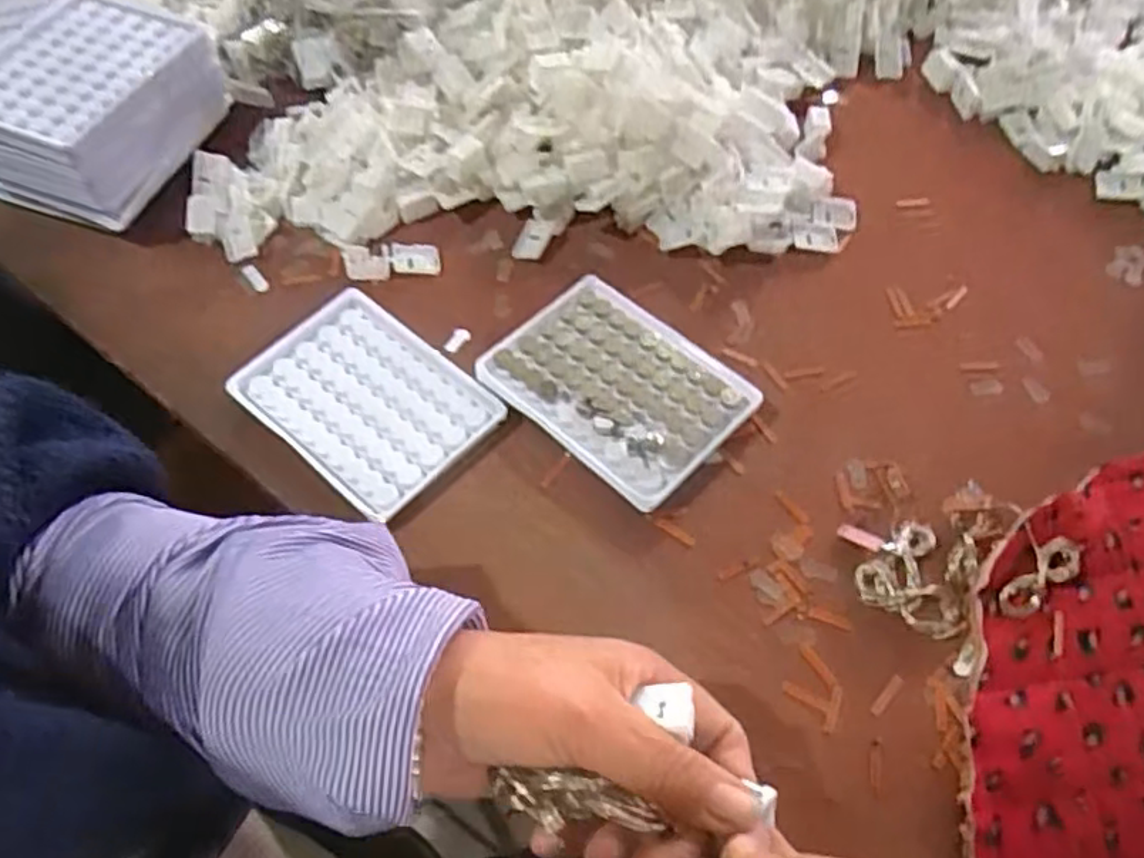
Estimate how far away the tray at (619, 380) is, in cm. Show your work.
Opposite edges: (529, 319), (708, 463)
Real span ≈ 12.6 cm
Apparent span = √((708 − 529)² + (463 − 319)²) = 230 px
Focal length ≈ 800 px
Distance = focal length × real span / apparent span = 800 × 12.6 / 230 = 43.8 cm
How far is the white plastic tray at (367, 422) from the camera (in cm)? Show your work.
Opposite edges: (286, 333), (445, 475)
Real span ≈ 11.7 cm
Apparent span = √((445 − 286)² + (475 − 333)²) = 213 px
Distance = focal length × real span / apparent span = 800 × 11.7 / 213 = 43.9 cm
